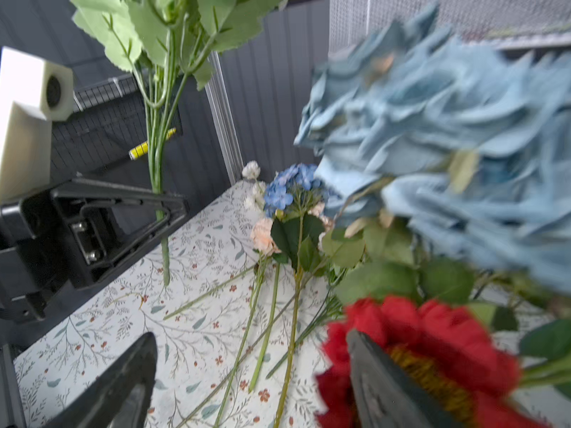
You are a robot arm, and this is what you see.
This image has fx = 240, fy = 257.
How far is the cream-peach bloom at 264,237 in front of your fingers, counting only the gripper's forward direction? The gripper's remaining advance to be level with the cream-peach bloom at 264,237 is 37.2 cm.
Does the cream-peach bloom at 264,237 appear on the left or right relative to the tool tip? Aligning the TCP with the cream-peach bloom at 264,237 requires a shift to the right.
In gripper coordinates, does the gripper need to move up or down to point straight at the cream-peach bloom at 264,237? In the gripper's own frame, pointing straight at the cream-peach bloom at 264,237 requires the gripper to move down.
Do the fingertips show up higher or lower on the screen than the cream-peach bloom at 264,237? The fingertips are lower in the frame.
